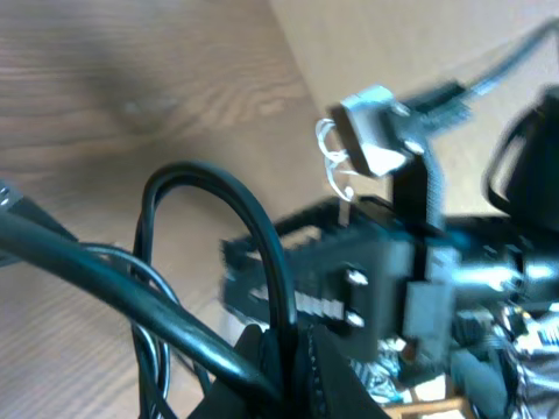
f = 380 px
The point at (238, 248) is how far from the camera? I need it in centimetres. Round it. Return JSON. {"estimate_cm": 22}
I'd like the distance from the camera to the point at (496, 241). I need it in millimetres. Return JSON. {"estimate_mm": 193}
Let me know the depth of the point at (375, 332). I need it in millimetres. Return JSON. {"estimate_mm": 164}
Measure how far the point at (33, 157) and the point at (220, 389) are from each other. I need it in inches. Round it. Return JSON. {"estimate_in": 12}
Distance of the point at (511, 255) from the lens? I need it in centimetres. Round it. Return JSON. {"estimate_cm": 19}
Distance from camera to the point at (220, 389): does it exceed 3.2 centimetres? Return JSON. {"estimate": true}
